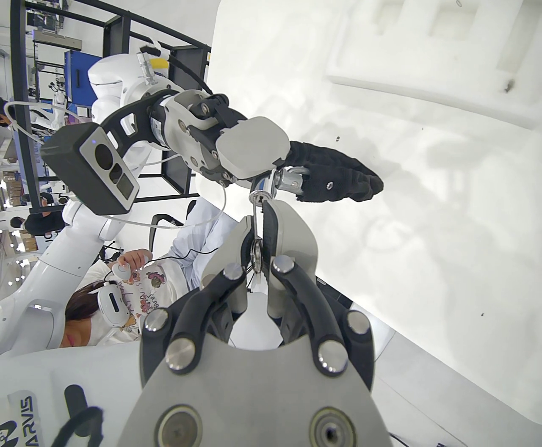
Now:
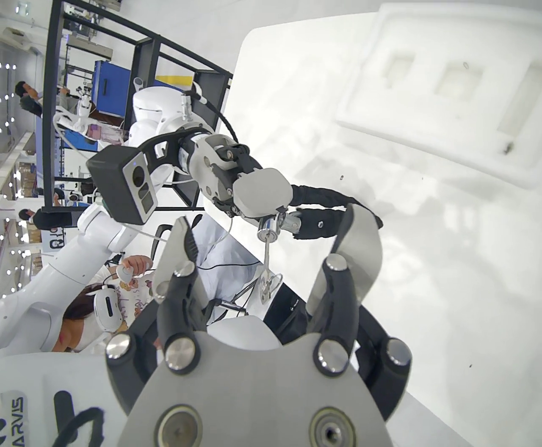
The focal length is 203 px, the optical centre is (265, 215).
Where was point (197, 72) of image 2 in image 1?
[173, 50]
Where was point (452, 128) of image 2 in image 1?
[450, 71]
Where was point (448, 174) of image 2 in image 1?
[448, 121]
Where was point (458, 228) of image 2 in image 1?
[462, 177]
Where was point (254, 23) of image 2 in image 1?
out of view
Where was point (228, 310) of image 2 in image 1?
hidden
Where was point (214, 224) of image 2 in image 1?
[210, 207]
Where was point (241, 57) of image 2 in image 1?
[218, 25]
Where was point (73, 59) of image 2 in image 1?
[42, 55]
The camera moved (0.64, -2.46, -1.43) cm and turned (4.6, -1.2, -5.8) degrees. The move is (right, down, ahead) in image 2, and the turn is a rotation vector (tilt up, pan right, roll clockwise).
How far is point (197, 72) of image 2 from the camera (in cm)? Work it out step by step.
Match in image 1: (173, 50)
Lens distortion: too large to triangulate
Depth ≈ 117.2 cm
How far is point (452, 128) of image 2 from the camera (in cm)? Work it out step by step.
Match in image 1: (450, 71)
Lens distortion: too large to triangulate
Depth ≈ 26.8 cm
